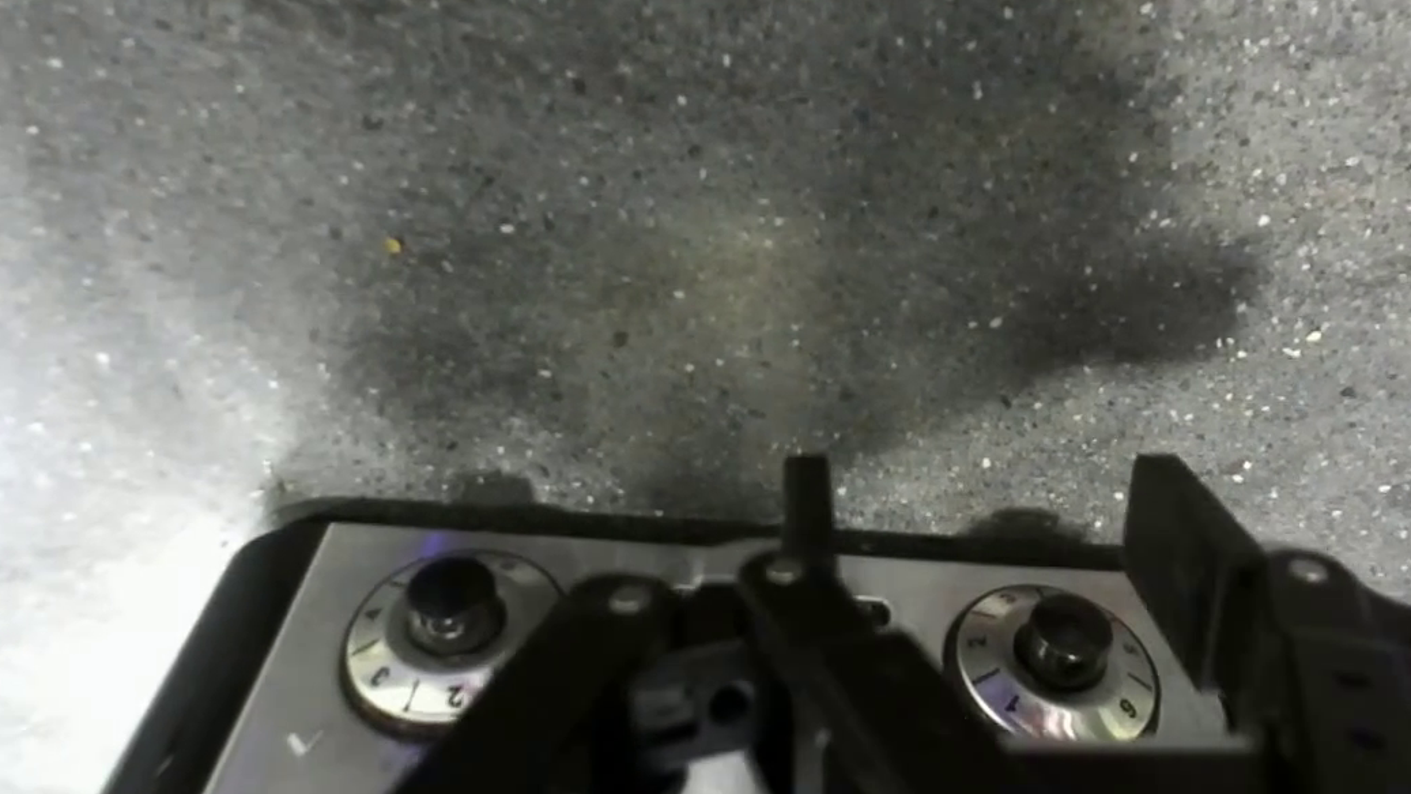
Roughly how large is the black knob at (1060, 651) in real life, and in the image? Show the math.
Actual size ≈ 2.3 cm
Endpoints: (1042, 682), (1091, 602)
Apparent size = √((1091 - 1042)² + (682 - 602)²) = 94 px
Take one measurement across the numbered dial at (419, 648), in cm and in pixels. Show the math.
Actual size ≈ 4.6 cm
Endpoints: (362, 713), (503, 553)
Apparent size = √((503 - 362)² + (713 - 553)²) = 213 px
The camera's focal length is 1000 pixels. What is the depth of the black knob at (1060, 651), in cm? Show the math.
Distance from the camera = focal length × actual size / apparent size = 1000 × 2.3 / 94 = 24.5 cm
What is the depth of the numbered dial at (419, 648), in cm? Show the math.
Distance from the camera = focal length × actual size / apparent size = 1000 × 4.6 / 213 = 21.6 cm
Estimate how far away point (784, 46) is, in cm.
18.8
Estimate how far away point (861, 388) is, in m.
0.243
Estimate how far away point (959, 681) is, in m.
0.231
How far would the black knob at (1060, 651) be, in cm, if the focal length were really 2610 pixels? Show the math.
Distance from the camera = focal length × actual size / apparent size = 2610 × 2.3 / 94 = 63.9 cm
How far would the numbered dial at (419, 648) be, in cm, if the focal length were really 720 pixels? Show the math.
Distance from the camera = focal length × actual size / apparent size = 720 × 4.6 / 213 = 15.5 cm
